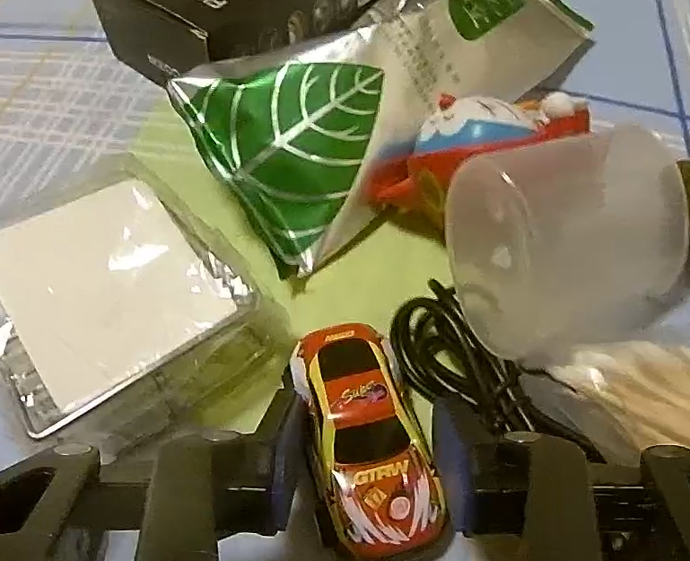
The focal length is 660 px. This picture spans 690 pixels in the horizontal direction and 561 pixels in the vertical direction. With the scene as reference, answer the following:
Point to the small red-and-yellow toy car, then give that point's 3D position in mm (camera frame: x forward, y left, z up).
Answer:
(371, 458), at (155, -6, -42)

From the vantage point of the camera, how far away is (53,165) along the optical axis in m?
0.246

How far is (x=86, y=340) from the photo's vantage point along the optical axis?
0.528 ft

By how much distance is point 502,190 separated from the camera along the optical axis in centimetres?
15.6

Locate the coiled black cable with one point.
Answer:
[451,355]

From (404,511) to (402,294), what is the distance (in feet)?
0.253

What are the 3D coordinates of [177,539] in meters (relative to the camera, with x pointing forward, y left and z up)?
(0.070, 0.019, -0.029)

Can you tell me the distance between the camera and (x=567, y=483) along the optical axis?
3.20 inches

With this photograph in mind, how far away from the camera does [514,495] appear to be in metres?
0.092

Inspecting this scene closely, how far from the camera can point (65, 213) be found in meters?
0.175

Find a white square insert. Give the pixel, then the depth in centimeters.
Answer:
[101,292], 16.9 centimeters

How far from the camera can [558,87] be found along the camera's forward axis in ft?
0.897

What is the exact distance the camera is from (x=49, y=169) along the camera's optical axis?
0.803ft

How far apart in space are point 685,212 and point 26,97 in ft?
0.892

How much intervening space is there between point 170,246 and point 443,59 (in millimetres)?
118

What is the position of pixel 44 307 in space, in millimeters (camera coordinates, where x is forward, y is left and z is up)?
(162, 78, -8)

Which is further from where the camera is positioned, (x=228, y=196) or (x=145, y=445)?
(x=228, y=196)

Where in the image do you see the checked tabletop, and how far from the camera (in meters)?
(30, 94), 0.275 meters

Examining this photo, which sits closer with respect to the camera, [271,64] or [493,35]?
[271,64]

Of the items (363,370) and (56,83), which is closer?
(363,370)

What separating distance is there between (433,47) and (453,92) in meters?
0.018
